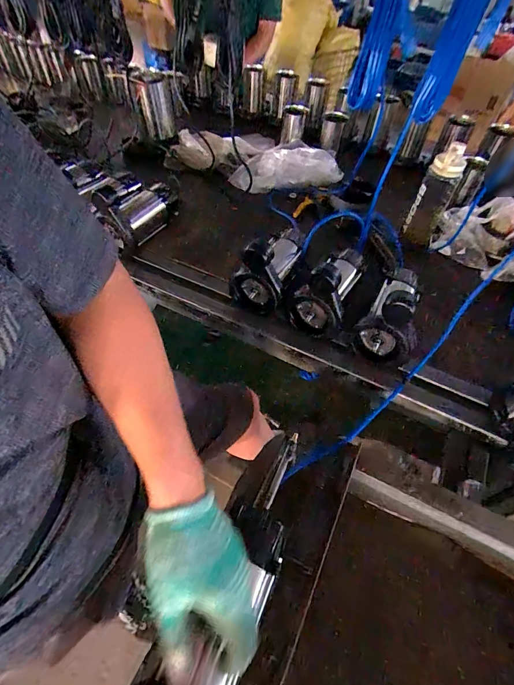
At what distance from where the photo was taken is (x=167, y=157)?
118.2 cm

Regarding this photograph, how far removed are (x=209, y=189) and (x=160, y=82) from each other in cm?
33.3

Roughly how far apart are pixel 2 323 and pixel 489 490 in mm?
934

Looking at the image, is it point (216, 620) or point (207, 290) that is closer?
point (216, 620)

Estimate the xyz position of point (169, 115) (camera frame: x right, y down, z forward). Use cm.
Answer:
(-27.9, -72.4, 112.6)

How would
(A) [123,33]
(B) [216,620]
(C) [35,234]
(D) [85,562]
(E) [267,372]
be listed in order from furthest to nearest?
(A) [123,33] > (E) [267,372] > (D) [85,562] > (B) [216,620] > (C) [35,234]

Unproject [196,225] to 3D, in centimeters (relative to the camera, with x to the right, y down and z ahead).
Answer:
(-17.9, -34.4, 103.8)

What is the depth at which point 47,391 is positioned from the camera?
296 mm

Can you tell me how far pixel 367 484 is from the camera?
598 millimetres

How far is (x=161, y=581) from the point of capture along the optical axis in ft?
0.971

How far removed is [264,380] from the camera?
791mm

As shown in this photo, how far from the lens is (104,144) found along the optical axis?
1.139 m

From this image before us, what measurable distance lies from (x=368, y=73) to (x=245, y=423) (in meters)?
0.734

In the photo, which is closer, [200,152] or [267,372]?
[267,372]

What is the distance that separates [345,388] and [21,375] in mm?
596

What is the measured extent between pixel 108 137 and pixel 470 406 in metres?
1.260

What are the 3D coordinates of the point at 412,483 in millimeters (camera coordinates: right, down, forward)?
(253, 229, 575)

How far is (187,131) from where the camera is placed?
1121mm

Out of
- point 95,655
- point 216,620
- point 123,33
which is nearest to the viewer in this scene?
point 216,620

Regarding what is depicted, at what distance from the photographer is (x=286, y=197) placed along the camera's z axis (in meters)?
1.084

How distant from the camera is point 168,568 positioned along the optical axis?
29.6 cm

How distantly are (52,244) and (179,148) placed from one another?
3.428 feet

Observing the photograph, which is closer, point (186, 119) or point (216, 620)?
point (216, 620)
